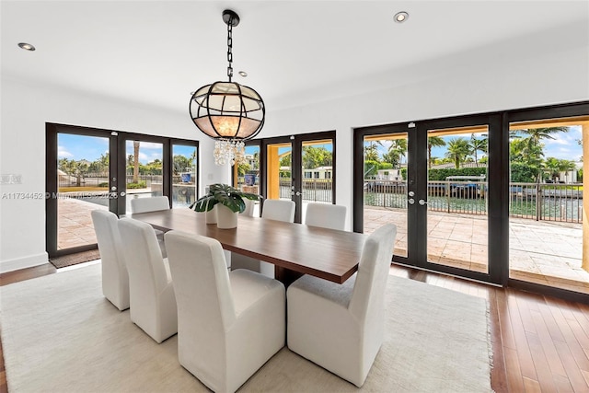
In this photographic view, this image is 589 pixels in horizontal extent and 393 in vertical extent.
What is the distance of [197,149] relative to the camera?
5809 mm

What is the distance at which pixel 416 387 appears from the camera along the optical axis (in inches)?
62.2

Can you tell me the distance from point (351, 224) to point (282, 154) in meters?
1.99

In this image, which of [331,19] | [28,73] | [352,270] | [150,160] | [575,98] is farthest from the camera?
[150,160]

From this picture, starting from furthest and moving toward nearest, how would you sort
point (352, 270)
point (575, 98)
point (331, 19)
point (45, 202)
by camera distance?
point (45, 202)
point (575, 98)
point (331, 19)
point (352, 270)

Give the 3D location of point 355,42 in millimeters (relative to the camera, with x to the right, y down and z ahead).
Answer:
(579, -1454, 2443)

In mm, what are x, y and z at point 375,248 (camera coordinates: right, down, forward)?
(447, 283, 1416)

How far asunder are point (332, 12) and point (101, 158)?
4397 mm

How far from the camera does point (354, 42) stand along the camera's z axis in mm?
2443

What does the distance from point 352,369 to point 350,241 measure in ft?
2.87

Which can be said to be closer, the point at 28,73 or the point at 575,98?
the point at 575,98

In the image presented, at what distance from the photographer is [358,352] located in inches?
60.4

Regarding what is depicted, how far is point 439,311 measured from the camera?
2.45 meters

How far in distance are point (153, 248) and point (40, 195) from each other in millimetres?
3301

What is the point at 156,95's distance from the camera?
13.1 ft

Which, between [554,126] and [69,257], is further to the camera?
[69,257]

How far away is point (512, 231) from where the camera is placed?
305 centimetres

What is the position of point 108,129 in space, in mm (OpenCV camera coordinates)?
(-3159, -1139, 4379)

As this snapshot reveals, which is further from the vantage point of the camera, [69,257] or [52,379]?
[69,257]

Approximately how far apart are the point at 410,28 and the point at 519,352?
8.84ft

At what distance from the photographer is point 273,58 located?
9.05 feet

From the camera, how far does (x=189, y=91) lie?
150 inches

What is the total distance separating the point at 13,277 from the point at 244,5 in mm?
4183
